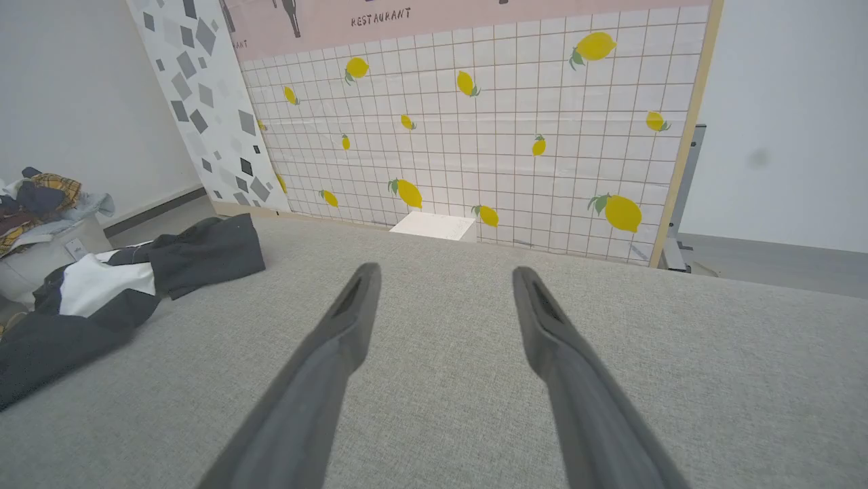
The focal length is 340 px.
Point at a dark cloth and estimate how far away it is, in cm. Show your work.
Pixel: (200, 257)
Edges: (177, 234), (195, 289)
Size in the image = sqrt((195 - 177)**2 + (289 - 234)**2) = 58 px
Real size ~ 7.2 cm
Depth = focal length * real size / size in the image = 340 * 7.2 / 58 = 42.2 cm
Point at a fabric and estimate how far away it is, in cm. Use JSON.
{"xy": [734, 357], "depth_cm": 24.1}
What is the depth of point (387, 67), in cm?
87.6
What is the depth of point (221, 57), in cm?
110.2
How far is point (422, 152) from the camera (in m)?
0.959
